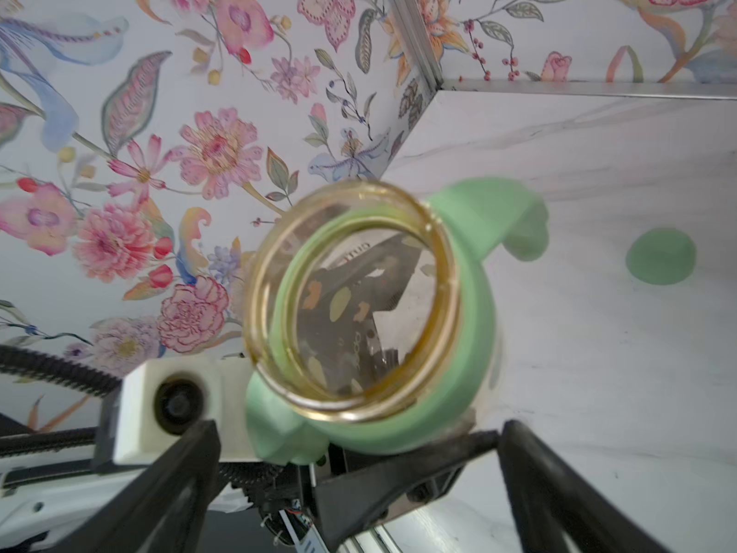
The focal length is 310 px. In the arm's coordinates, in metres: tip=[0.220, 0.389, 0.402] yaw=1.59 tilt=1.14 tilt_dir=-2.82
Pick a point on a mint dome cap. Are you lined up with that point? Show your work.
Mint dome cap: pixel (661, 256)
Spot straight below the gripper: (535, 478)
Gap right in the picture ~ 0.196 m
Gap up in the picture ~ 0.200 m
Picture right, in the arm's axes = (cos(yaw), sin(yaw)) = (cos(1.59), sin(1.59)) = (-0.019, 1.000)
Picture up, in the arm's axes = (-sin(yaw), cos(yaw)) = (-1.000, -0.019)
Move = gap right * picture right + gap up * picture up = 0.196 * (-0.019, 1.000) + 0.200 * (-1.000, -0.019) = (-0.204, 0.192) m
Goal = tip + move = (0.220, 0.389) + (-0.204, 0.192) = (0.016, 0.581) m
Length of the move = sqrt((-0.204)**2 + 0.192**2) = 0.280 m
Lined up (within 0.02 m)? 0.280 >= 0.02, so no
